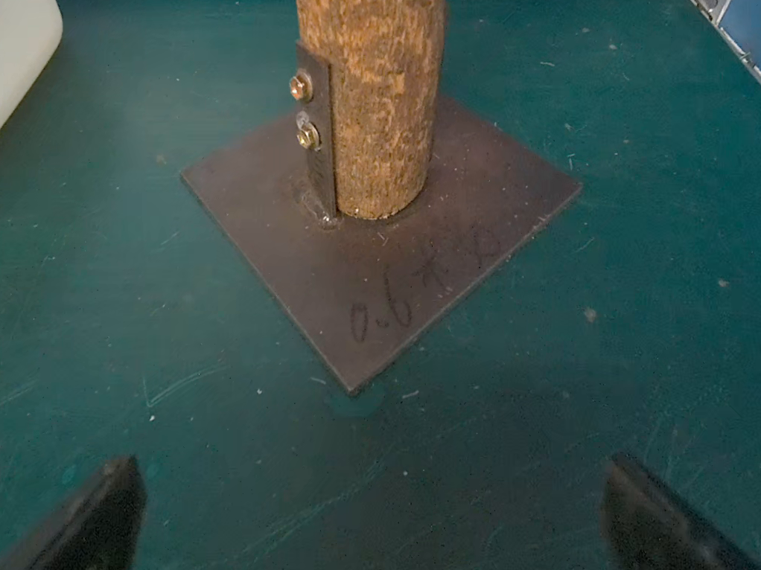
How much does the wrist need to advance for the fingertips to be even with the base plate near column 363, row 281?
Approximately 12.2 centimetres.
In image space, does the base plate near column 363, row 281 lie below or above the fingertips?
Above.
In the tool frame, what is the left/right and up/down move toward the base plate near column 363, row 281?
Right 0.1 centimetres / down 3.5 centimetres.
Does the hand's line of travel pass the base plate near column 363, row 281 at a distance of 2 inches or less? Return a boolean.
true
